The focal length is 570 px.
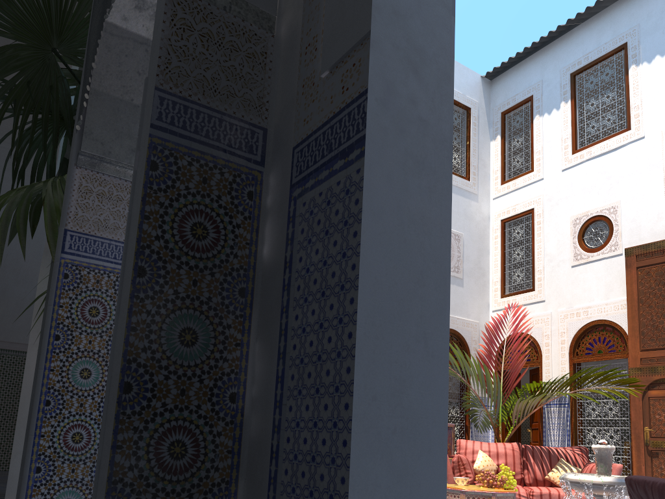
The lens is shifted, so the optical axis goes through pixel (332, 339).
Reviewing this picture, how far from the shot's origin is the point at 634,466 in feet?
16.3

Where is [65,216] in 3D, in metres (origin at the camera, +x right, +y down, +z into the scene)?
(-0.98, -0.45, 2.09)

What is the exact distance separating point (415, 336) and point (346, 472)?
29 centimetres

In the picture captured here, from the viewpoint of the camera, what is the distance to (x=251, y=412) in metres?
1.22

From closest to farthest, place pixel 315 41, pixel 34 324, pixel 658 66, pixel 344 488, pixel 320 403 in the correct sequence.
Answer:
pixel 344 488
pixel 320 403
pixel 315 41
pixel 34 324
pixel 658 66

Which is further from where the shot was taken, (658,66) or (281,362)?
(658,66)

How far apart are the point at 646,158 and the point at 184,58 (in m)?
5.45

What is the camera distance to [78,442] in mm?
2020

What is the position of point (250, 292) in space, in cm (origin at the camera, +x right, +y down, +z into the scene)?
(-18, -10, 126)

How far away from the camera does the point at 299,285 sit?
110 cm

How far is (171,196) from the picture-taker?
1.19 meters

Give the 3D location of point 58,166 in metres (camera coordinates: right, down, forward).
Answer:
(-1.98, -1.25, 4.12)

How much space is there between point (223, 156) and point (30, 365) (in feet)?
10.8

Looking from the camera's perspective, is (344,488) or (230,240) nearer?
(344,488)

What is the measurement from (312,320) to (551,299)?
558 cm

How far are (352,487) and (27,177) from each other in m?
7.35

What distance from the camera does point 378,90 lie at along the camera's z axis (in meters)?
0.72

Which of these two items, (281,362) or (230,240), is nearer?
(281,362)

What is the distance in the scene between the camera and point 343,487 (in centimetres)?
88

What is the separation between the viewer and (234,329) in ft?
4.04

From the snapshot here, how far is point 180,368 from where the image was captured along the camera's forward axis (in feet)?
3.79

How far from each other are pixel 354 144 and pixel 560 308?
5494 millimetres

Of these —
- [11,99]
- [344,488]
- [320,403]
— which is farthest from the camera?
[11,99]
